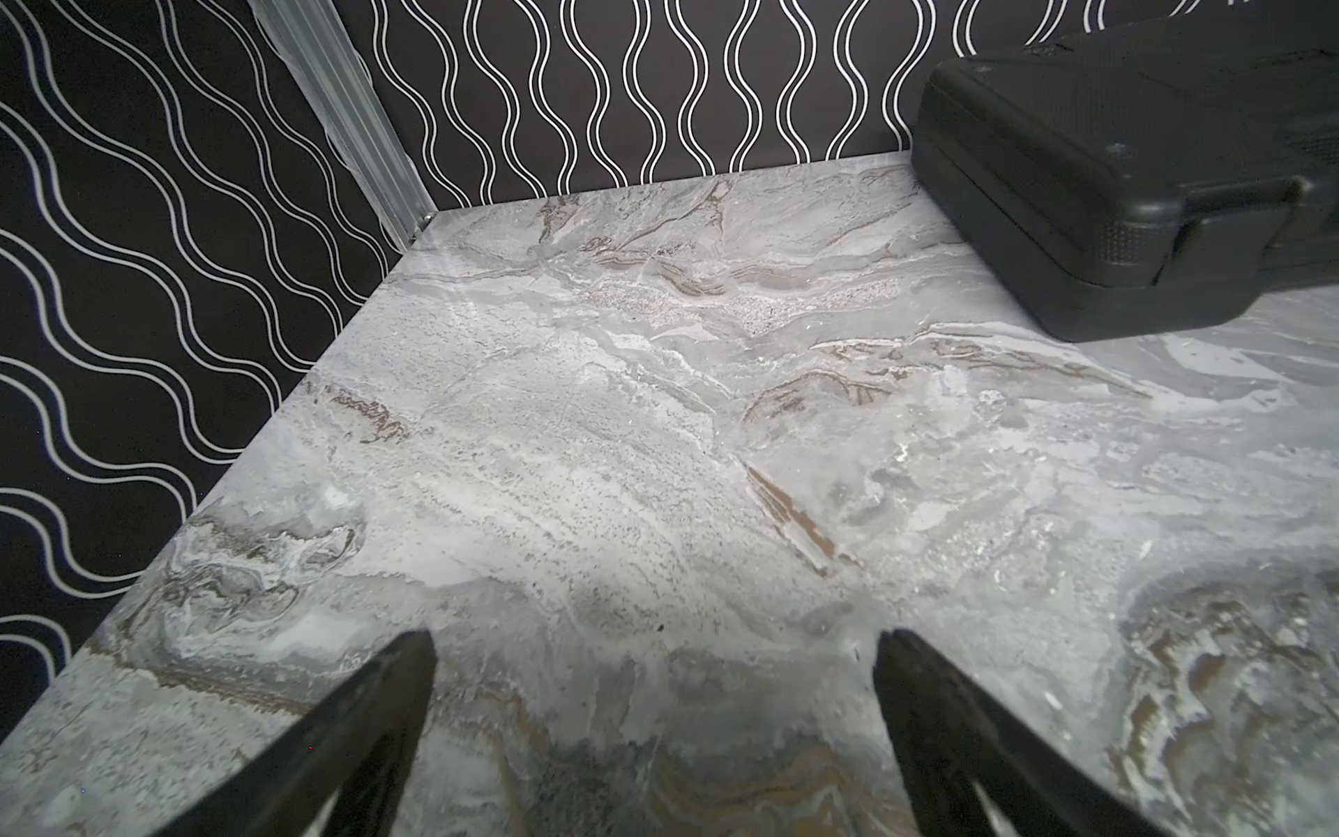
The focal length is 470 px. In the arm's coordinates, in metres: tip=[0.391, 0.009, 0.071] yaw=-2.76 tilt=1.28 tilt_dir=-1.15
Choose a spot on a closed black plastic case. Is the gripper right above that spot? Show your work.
Closed black plastic case: pixel (1131, 158)
Where the gripper would land: (690, 739)
Error right in the picture ~ 0.188 m
Error up in the picture ~ 0.155 m
Picture right, in the arm's axes = (cos(yaw), sin(yaw)) = (cos(-2.76), sin(-2.76)) = (-0.928, -0.372)
Picture up, in the arm's axes = (-sin(yaw), cos(yaw)) = (0.372, -0.928)
Move = error right * picture right + error up * picture up = 0.188 * (-0.928, -0.372) + 0.155 * (0.372, -0.928) = (-0.117, -0.214) m
Goal = tip + move = (0.391, 0.009) + (-0.117, -0.214) = (0.274, -0.205) m
Length of the move = sqrt((-0.117)**2 + (-0.214)**2) = 0.244 m
Lined up (within 0.02 m)? 0.244 >= 0.02, so no
